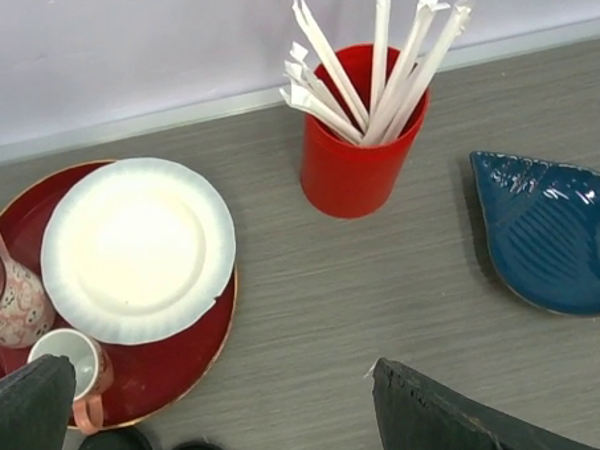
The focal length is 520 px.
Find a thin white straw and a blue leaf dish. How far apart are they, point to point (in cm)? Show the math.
Thin white straw: pixel (302, 12), depth ≈ 41.3 cm
Blue leaf dish: pixel (560, 237), depth ≈ 54.2 cm
Gap across the image ≈ 33.2 cm
Depth gap = 54.2 − 41.3 = 12.9 cm
Total distance = √(gap across the image² + depth gap²) = √(33.2² + 12.9²) = 35.6 cm
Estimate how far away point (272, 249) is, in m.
0.584
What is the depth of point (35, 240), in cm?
60.4
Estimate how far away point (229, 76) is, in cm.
62.2
